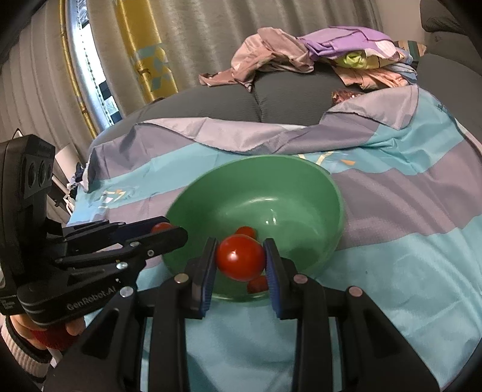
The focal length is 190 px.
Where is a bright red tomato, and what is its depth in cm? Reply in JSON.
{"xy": [250, 230], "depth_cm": 24.1}
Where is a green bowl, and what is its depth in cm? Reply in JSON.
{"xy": [290, 199], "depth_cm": 26.6}
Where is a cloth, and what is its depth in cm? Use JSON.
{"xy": [271, 49], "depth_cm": 39.5}
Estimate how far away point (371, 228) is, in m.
0.209
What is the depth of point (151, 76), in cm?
75.9
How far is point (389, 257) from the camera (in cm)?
17.1
